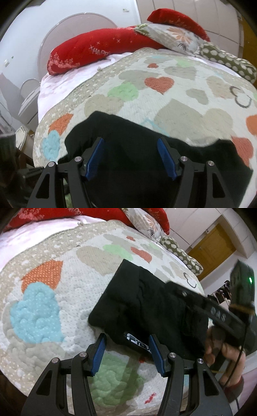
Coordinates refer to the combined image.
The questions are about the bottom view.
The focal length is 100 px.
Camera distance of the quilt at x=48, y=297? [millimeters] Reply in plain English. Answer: Seen from the camera, the quilt at x=48, y=297 lies at a depth of 104 mm.
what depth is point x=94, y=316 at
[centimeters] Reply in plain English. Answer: The z-distance from the camera to point x=94, y=316 is 12 cm.
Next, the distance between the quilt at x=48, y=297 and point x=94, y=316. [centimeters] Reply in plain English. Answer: The distance separating the quilt at x=48, y=297 and point x=94, y=316 is roughly 7 cm.
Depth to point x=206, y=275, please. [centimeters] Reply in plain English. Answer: The z-distance from the camera to point x=206, y=275 is 225 cm.
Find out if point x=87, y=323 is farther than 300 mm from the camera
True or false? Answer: False.
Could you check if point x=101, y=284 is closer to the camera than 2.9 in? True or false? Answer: False.
